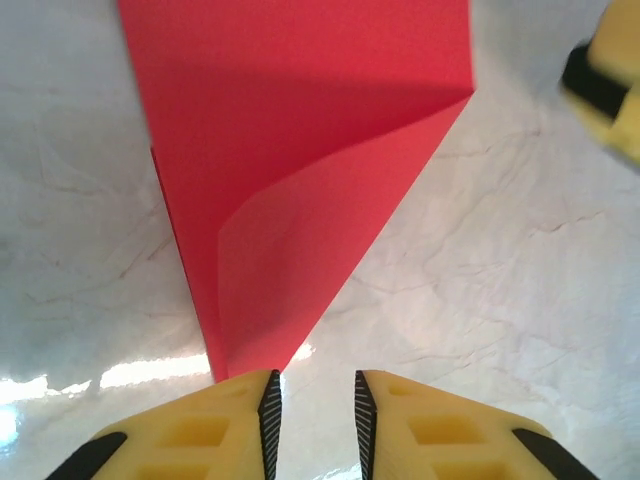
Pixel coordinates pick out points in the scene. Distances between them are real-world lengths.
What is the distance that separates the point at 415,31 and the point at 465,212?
0.075 meters

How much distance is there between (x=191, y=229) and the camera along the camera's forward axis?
11.2 cm

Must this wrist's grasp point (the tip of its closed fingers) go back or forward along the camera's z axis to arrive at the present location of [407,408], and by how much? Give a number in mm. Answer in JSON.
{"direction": "back", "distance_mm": 23}

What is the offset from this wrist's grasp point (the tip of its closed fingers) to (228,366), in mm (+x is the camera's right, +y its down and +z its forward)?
(-28, 5, 34)

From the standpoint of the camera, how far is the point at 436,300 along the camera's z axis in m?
0.169

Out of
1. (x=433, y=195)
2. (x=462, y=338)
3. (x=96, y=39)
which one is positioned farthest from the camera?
(x=462, y=338)

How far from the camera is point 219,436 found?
68mm

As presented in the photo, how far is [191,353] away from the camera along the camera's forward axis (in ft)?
0.392

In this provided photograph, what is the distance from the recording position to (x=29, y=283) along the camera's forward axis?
3.76 inches

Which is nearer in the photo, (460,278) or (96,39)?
(96,39)

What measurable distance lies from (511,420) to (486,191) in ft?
0.414

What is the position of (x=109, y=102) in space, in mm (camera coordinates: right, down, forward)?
(-51, -35, 97)

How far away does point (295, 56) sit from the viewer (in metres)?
0.118

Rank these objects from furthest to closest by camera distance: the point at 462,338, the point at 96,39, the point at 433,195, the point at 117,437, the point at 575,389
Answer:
the point at 575,389 > the point at 462,338 > the point at 433,195 > the point at 96,39 > the point at 117,437

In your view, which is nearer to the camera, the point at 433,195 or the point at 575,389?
the point at 433,195

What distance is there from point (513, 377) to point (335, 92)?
0.179 m

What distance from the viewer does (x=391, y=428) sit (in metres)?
0.064

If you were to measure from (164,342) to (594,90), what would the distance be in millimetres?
154

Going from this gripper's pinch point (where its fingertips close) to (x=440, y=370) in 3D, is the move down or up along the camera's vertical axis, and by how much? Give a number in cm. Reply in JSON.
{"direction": "down", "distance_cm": 2.4}

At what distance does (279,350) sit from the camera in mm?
135

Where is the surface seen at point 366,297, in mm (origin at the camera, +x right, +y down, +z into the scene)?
(20, 21, 149)

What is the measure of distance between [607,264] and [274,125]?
0.233m

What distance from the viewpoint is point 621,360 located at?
27.6 cm

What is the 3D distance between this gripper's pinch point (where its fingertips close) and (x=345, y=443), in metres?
0.081

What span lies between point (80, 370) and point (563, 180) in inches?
8.80

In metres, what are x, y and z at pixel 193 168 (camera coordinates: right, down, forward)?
(-0.034, -0.020, 0.110)
